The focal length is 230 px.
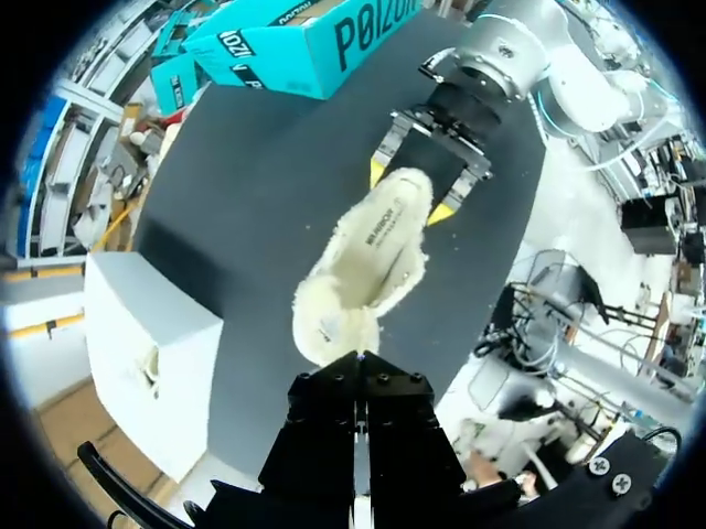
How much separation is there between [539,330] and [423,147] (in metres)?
0.958

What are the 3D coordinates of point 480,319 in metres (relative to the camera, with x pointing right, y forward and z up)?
(0.178, 0.306, -0.071)

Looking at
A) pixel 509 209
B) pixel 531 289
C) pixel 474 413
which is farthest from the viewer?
pixel 474 413

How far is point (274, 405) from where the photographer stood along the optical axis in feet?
1.055

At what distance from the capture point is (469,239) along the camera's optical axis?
300 millimetres

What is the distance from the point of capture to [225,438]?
330 mm

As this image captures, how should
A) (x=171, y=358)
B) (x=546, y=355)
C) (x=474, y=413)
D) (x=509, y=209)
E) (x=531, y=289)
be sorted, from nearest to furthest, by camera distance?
(x=171, y=358) < (x=509, y=209) < (x=546, y=355) < (x=531, y=289) < (x=474, y=413)

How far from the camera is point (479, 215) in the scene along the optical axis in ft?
0.977

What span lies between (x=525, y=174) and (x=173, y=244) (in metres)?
0.616

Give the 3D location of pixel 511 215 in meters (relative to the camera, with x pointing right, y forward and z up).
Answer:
(0.232, 0.295, 0.085)

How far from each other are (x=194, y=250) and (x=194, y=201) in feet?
0.282

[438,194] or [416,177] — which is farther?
[438,194]

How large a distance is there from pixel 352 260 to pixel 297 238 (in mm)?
87

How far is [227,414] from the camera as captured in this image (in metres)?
0.326

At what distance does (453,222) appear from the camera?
30.0cm

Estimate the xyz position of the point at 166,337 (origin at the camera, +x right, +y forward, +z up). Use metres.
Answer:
(-0.231, 0.198, -0.080)

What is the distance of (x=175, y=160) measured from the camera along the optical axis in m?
0.310

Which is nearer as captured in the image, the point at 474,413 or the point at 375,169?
the point at 375,169

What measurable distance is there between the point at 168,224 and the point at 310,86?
0.342m

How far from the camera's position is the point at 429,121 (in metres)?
0.215

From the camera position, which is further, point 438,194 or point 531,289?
point 531,289

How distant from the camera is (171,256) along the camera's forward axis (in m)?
0.317

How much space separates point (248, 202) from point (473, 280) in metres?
0.347
